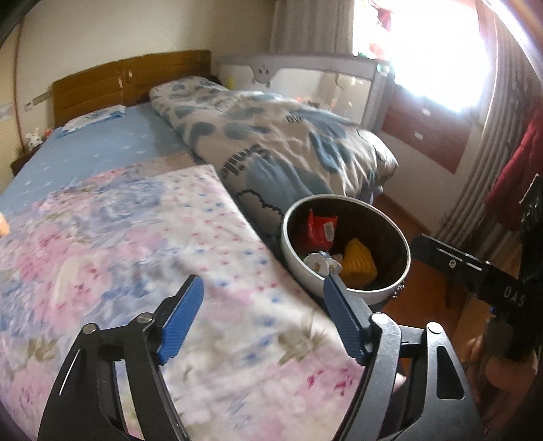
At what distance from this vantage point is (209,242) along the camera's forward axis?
0.887ft

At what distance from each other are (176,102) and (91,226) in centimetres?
116.2

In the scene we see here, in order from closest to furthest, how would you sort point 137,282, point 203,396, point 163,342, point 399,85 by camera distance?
point 163,342, point 203,396, point 137,282, point 399,85

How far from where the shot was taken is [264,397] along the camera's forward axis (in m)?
0.13

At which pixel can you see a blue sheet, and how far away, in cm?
(92, 149), 74.9 cm

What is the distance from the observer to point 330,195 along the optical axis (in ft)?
1.16

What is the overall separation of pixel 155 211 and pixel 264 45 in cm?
269.2

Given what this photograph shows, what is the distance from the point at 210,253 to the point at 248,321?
0.333ft

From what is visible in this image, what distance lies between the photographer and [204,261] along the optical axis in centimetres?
24.4

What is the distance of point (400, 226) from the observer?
4.283ft

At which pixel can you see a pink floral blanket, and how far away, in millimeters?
(118, 254), 235 millimeters

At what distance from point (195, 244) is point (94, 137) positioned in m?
1.27

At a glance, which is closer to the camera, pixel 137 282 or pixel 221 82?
pixel 137 282

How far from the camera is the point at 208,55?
66.76 inches

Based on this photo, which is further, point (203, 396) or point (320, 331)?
point (320, 331)

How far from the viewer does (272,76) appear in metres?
1.15

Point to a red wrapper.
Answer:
(319, 228)

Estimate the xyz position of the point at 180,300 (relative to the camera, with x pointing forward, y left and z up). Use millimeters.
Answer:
(86, 37, -36)

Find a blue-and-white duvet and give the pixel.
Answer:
[278, 135]

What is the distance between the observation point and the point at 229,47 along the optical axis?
1743 millimetres

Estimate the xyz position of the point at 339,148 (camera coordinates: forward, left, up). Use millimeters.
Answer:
(517, -212, 202)
